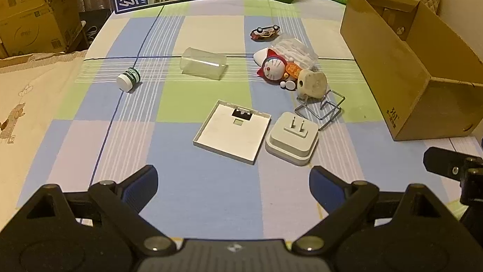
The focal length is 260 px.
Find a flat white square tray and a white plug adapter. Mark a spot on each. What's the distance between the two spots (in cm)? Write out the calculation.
Flat white square tray: at (232, 133), depth ≈ 36.5 cm
White plug adapter: at (292, 138), depth ≈ 32.8 cm
Gap in the image plane ≈ 7.8 cm
Depth gap = 36.5 − 32.8 = 3.7 cm
Total distance = √(gap in the image plane² + depth gap²) = √(7.8² + 3.7²) = 8.6 cm
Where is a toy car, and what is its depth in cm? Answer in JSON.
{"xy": [264, 31], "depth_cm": 52.5}
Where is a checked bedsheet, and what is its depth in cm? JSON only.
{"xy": [206, 191], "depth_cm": 30.2}
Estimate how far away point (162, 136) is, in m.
0.36
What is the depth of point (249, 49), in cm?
52.0
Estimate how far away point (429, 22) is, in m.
0.47
